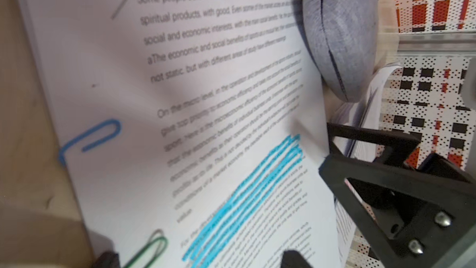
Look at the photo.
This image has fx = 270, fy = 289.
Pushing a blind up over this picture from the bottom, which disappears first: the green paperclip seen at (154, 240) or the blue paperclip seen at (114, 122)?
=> the green paperclip
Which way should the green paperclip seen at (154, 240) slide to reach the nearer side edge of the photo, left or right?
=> left
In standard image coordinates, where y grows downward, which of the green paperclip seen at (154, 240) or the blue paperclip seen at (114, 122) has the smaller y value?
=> the blue paperclip
